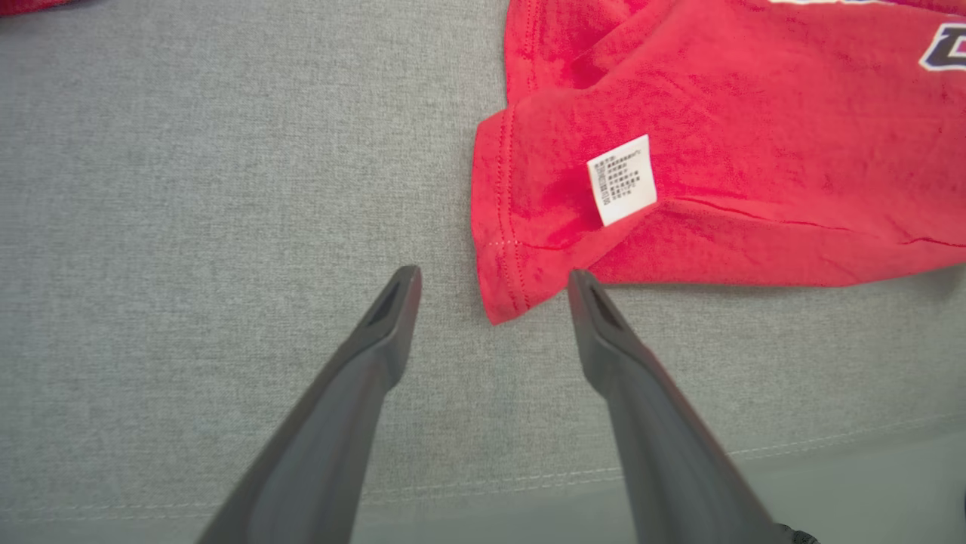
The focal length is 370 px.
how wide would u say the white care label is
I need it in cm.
2.5 cm
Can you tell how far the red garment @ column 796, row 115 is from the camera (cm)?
17.7 cm
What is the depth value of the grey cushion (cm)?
16.6 cm
